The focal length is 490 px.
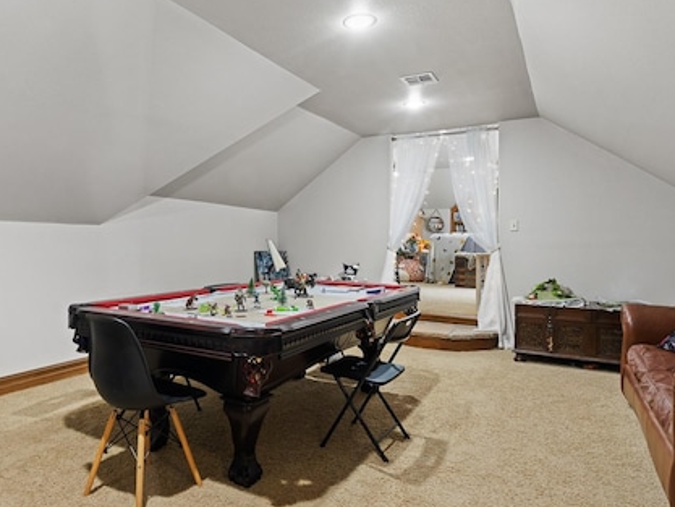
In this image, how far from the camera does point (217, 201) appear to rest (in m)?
5.72

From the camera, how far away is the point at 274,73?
12.8ft

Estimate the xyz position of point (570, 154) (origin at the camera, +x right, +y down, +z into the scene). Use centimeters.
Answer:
(240, -104, 551)

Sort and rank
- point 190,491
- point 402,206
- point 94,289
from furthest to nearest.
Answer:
point 402,206, point 94,289, point 190,491

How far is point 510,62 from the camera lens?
3.98m

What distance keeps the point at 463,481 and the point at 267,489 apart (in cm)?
99

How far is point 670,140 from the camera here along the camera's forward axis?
3.70 m

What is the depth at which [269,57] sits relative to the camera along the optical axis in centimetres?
366

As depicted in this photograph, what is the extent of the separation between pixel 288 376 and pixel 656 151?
11.5 ft

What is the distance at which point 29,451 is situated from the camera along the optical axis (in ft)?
8.40

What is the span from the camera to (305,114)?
5.13 metres

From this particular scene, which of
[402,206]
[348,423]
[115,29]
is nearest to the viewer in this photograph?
[115,29]

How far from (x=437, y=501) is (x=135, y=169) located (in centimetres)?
333

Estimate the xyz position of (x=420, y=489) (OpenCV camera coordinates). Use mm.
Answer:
(384, 1145, 2469)

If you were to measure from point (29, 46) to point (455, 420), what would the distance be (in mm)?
3492

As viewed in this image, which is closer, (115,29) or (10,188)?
(115,29)

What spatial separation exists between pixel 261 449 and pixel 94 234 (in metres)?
2.70

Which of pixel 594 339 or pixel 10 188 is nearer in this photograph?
pixel 10 188

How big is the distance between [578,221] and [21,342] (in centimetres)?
548

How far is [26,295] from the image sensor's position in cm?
370

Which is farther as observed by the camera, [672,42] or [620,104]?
[620,104]

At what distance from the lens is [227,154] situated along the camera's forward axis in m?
4.91

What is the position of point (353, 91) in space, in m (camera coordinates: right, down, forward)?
(0.13, -1.51, 4.58)
